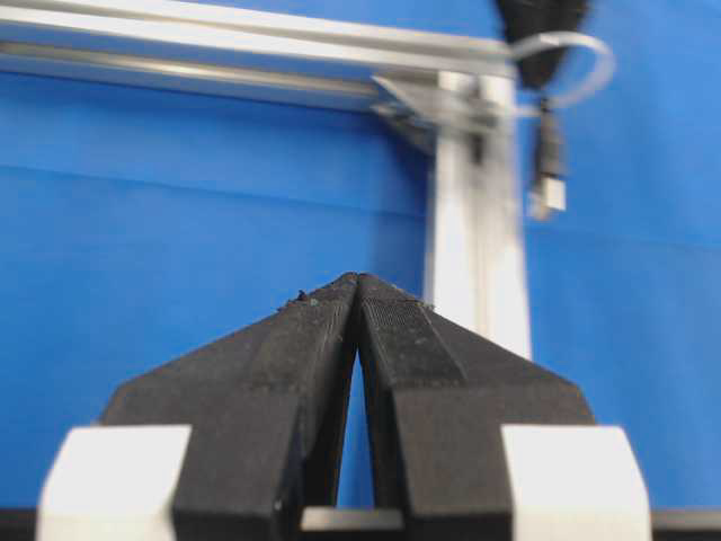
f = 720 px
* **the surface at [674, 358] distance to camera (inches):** 10.6
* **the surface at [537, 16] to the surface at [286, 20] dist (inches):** 4.9
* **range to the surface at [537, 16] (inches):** 10.3
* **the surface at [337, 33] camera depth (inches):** 13.0
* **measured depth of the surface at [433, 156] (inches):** 12.3
